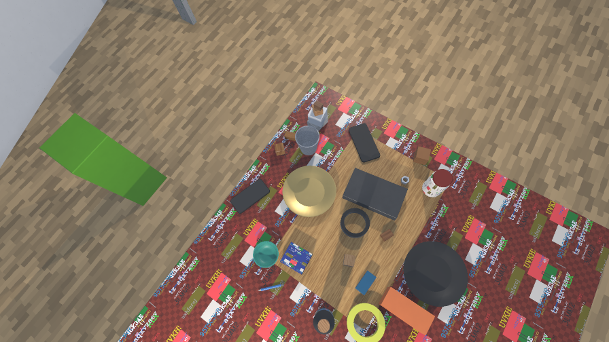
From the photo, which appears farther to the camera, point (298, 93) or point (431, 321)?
point (298, 93)

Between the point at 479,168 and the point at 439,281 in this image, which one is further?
the point at 479,168

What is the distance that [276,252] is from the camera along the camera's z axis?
104.9 centimetres

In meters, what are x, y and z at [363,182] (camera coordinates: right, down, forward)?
(0.209, 0.042, 1.094)

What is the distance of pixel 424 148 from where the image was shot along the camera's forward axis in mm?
1117

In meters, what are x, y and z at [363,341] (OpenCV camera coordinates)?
(0.177, 0.515, 0.929)

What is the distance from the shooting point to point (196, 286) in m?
1.04

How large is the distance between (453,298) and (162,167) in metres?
2.04

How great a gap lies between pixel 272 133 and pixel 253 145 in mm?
169

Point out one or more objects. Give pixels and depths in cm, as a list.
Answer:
- block (318, 118): 113.2 cm
- cup (307, 139): 119.3 cm
- bowl (266, 254): 105.9 cm

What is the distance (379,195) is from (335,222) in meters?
0.18

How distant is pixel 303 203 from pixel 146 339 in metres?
0.67

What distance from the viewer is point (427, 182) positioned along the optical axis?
1052 millimetres

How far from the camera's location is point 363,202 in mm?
1068

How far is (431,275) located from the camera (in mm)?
1001

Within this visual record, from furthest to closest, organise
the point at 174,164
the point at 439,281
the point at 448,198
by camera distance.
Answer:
1. the point at 174,164
2. the point at 448,198
3. the point at 439,281

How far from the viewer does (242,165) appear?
2.23 m

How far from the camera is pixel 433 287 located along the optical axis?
0.99m
